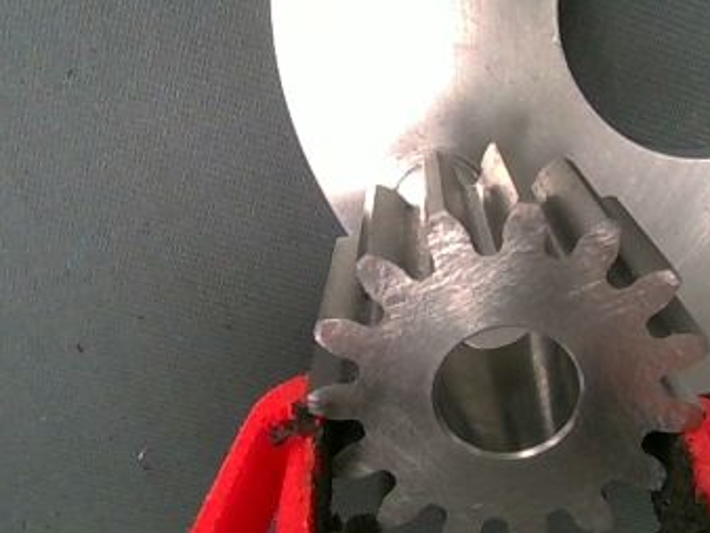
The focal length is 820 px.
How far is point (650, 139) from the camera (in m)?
0.14
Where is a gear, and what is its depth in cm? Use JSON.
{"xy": [490, 406], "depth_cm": 9.1}
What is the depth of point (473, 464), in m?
0.09
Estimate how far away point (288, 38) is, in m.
0.13
